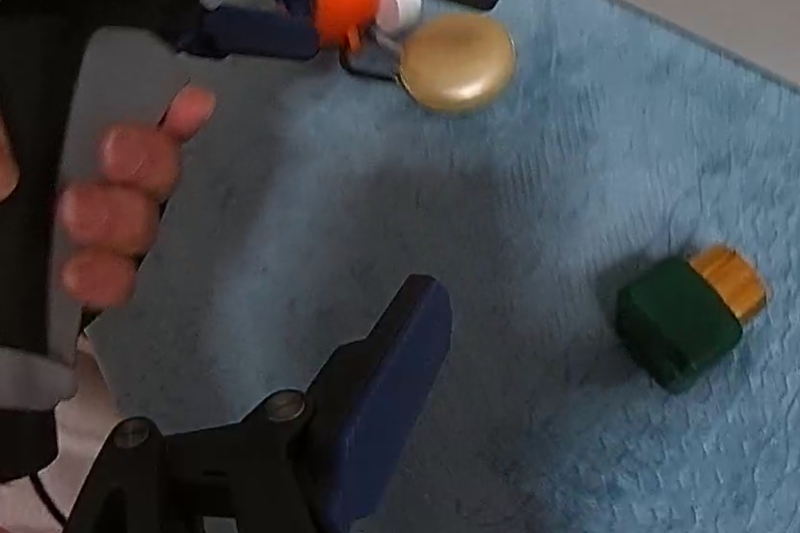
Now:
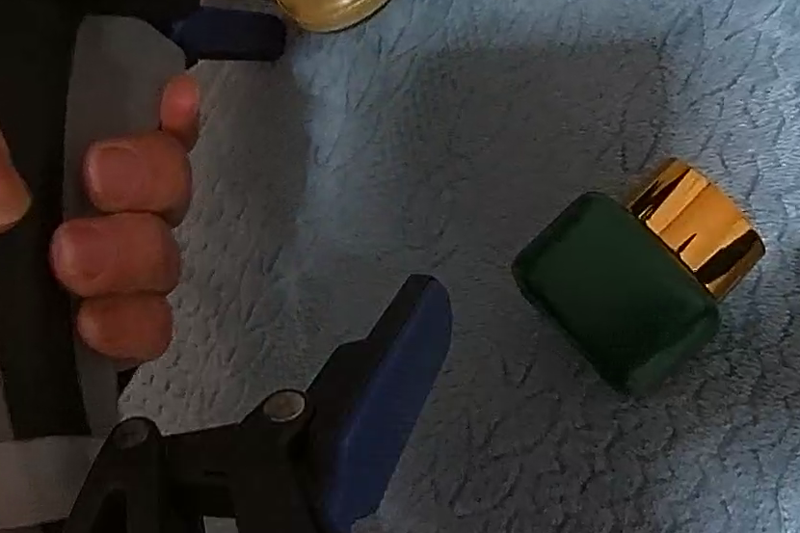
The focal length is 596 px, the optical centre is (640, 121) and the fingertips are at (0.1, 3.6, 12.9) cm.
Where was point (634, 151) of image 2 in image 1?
[676, 236]
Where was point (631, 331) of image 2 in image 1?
[692, 339]
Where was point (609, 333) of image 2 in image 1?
[671, 338]
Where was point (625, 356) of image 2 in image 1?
[686, 355]
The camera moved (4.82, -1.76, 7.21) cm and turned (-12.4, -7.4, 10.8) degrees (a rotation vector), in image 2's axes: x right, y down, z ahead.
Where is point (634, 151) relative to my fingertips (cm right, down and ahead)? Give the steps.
Same point in image 1: (676, 236)
Lens distortion: small
With the camera's turn undone = (676, 236) rotated by (12.4, 7.4, -10.8) degrees = (762, 91)
Disparity in x = 762 - 634 = 128 px
Pixels from centre = 762 - 640 = 122 px
Depth = (focal length · move right - pixels from centre · move ahead) / disparity = (596 · 4.82 - 122 · 7.21) / 128 = (2872.72 - 879.62) / 128 = 1993.1 / 128 = 15.6 cm
Right of the camera = (x - centre x) · depth / focal length = (634 - 640) · 15.6 / 596 = -0.2 cm
Down from the camera = (y - centre y) · depth / focal length = (151 - 121) · 15.6 / 596 = 0.8 cm
Offset = (right, down, depth) - fingertips = (-0.2, 0.8, 15.6) - (0.1, 3.6, 12.9) = (-0.3, -2.8, 2.7) cm
Between the fingers? no
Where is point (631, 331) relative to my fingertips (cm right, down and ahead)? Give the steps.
Same point in image 1: (692, 339)
Lens distortion: small
With the camera's turn undone = (692, 339) rotated by (12.4, 7.4, -10.8) degrees = (793, 185)
Disparity in x = 793 - 631 = 162 px
Pixels from centre = 793 - 640 = 153 px
Depth = (focal length · move right - pixels from centre · move ahead) / disparity = (596 · 4.82 - 153 · 7.21) / 162 = (2872.72 - 1103.13) / 162 = 1769.59 / 162 = 10.9 cm
Right of the camera ≈ -0.2 cm
Down from the camera ≈ 4.0 cm
Offset = (right, down, depth) - fingertips = (-0.2, 4.0, 10.9) - (0.1, 3.6, 12.9) = (-0.3, 0.4, -2.0) cm
Between the fingers? yes
